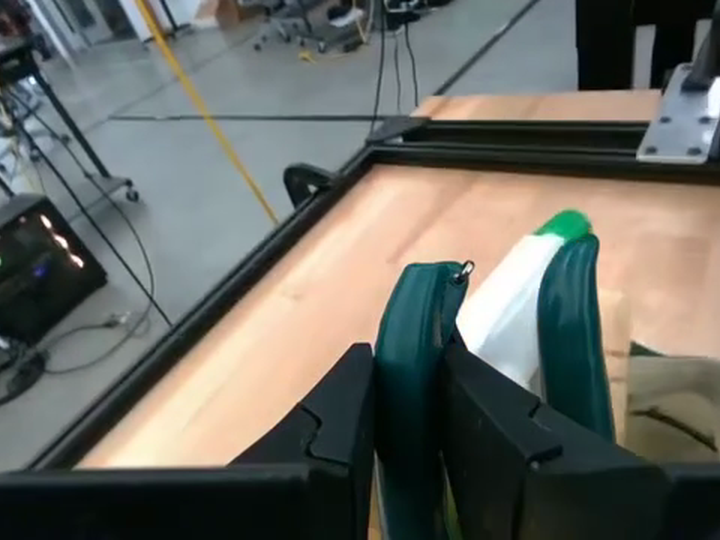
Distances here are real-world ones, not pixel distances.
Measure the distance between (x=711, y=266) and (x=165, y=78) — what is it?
579.7cm

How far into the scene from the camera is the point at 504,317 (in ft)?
0.434

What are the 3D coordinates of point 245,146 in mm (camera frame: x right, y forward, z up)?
(-766, 3231, 825)

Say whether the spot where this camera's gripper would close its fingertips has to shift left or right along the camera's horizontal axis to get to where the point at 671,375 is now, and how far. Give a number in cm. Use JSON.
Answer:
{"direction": "right", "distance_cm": 8.4}

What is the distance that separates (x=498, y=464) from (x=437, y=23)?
14.950ft

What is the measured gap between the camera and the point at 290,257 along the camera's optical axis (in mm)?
489

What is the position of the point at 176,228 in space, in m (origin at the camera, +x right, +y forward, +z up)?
(-0.977, 2.563, 0.219)

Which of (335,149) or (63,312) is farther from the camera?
(335,149)

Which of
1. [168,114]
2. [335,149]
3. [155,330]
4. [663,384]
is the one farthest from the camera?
[168,114]

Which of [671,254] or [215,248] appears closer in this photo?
[671,254]

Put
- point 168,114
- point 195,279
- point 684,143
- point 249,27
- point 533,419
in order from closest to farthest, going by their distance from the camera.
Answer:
point 533,419 < point 684,143 < point 195,279 < point 168,114 < point 249,27

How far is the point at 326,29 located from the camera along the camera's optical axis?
14.566 ft

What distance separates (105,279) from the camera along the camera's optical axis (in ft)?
7.626

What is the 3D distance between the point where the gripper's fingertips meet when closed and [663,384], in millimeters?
91

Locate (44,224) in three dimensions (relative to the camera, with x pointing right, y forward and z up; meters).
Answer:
(-1.379, 2.083, 0.200)

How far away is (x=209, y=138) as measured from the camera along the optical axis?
352.6cm

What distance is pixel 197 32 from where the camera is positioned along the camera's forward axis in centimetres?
638.9

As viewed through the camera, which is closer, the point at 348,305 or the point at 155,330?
the point at 348,305

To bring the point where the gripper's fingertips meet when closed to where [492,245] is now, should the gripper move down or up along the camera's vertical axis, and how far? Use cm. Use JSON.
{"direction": "up", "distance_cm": 4.1}

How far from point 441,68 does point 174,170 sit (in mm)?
1915

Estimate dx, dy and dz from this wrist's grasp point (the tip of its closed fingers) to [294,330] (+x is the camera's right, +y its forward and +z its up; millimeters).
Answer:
(-63, 296, -31)

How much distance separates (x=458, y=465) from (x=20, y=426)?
6.845 feet

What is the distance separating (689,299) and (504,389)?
30.8 centimetres

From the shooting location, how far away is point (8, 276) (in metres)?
1.999

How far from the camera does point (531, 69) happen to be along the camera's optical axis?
2856 millimetres

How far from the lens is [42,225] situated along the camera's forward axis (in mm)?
2078

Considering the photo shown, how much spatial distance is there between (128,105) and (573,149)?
5.332 m
